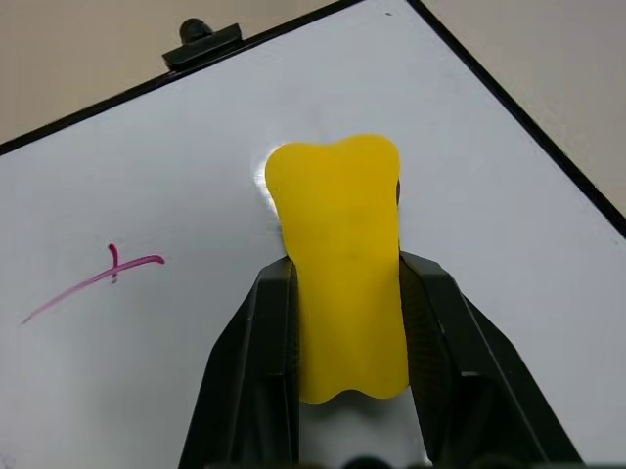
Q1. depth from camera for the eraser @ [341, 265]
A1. 94 millimetres

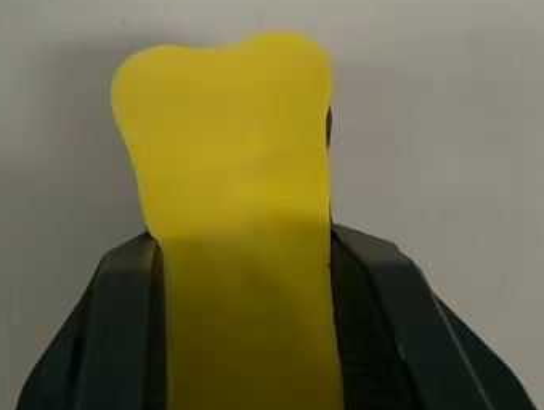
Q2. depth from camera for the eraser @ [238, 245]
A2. 92 millimetres

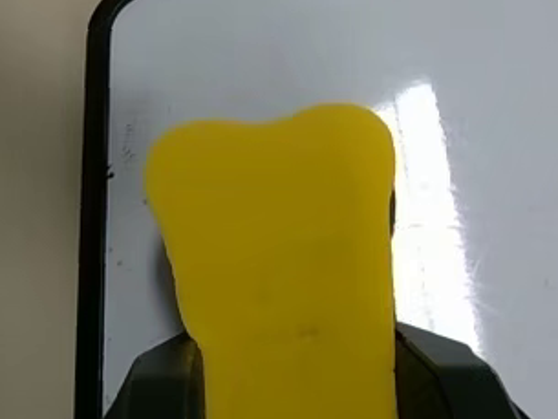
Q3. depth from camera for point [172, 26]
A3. 139 millimetres

